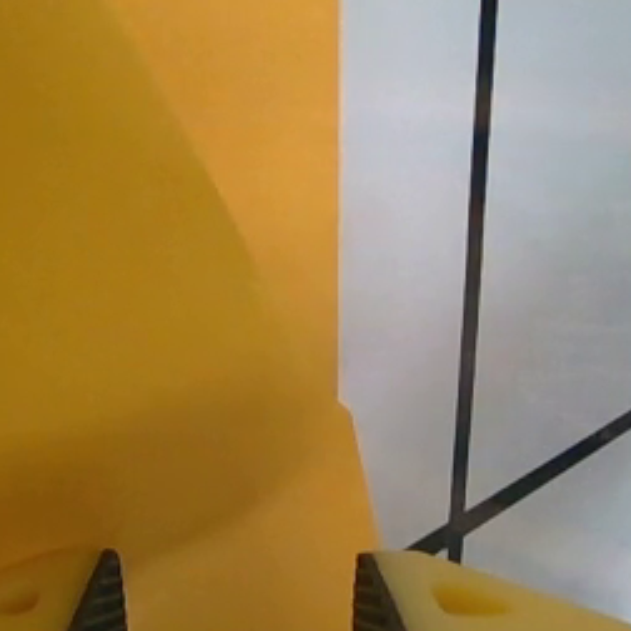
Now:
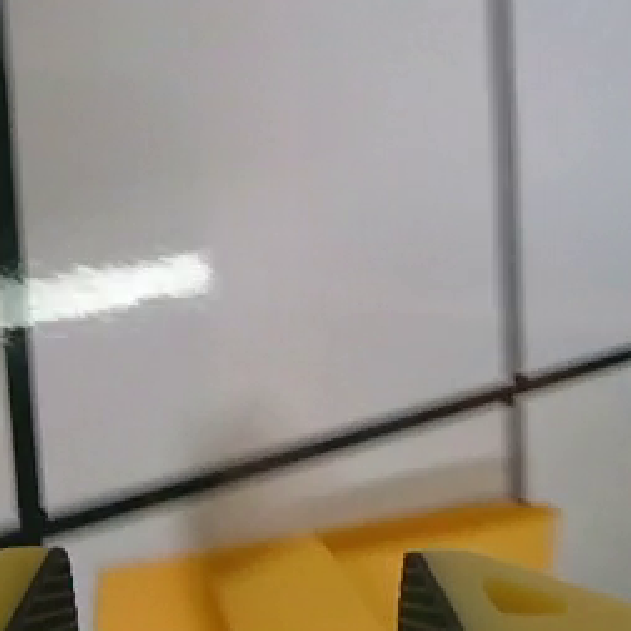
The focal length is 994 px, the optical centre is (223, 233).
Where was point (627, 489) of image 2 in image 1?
[619, 25]
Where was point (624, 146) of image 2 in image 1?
out of view
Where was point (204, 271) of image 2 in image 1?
out of view
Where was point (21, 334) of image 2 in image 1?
out of view
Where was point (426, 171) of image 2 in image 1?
out of view
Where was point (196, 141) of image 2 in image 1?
out of view
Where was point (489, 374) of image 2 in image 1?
out of view
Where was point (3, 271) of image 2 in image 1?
out of view
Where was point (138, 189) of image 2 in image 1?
out of view
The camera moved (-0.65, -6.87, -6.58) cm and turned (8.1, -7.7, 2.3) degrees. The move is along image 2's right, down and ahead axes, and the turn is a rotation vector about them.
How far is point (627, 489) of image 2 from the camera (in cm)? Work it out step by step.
Match in image 1: (619, 25)
Lens distortion: small
With the camera's turn undone = (619, 25) rotated by (-8.1, 7.7, -2.3) degrees = (767, 141)
Parallax in y = 141 - 489 = -348 px
Pixels from centre = 141 - 233 = -92 px
Depth = (focal length * move down - pixels from centre * move ahead) / parallax = (994 * (-6.87) - (-92) * (-6.58)) / (-348) = (-6828.78 - 605.36) / (-348) = -7434.14 / (-348) = 21.4 cm
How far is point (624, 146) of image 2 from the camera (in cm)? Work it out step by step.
Match in image 1: out of view, so can't triangulate
Estimated depth: about 20.7 cm
